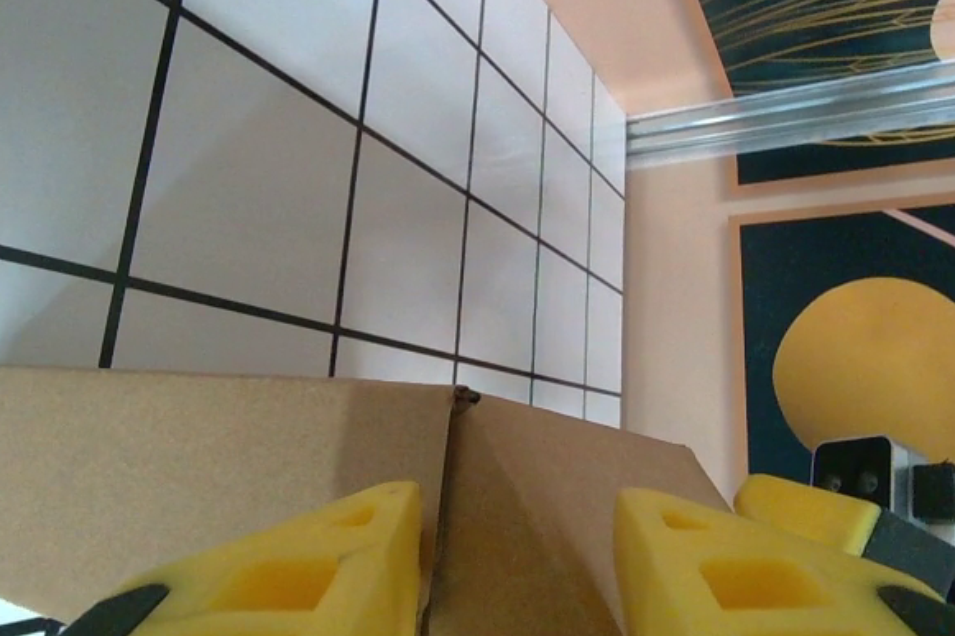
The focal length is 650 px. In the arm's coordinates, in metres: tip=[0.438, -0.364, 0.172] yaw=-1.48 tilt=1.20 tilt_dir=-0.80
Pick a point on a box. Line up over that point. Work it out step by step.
Box: at (119, 474)
Going straight down, the gripper lands at: (223, 486)
Offset right in the picture: about 0.001 m
Offset up in the picture: about 0.000 m
Picture right, in the arm's axes = (cos(yaw), sin(yaw)) = (cos(-1.48), sin(-1.48)) = (0.091, -0.996)
Picture up, in the arm's axes = (-sin(yaw), cos(yaw)) = (0.996, 0.091)
Move = offset right * picture right + offset up * picture up = 0.001 * (0.091, -0.996) + 0.000 * (0.996, 0.091) = (0.000, -0.001) m
Target = tip + move = (0.438, -0.364) + (0.000, -0.001) = (0.438, -0.365) m
Distance to move = sqrt(0.000^2 + (-0.001)^2) = 0.001 m
Lined up already (within 0.02 m)? 0.001 < 0.02, so yes
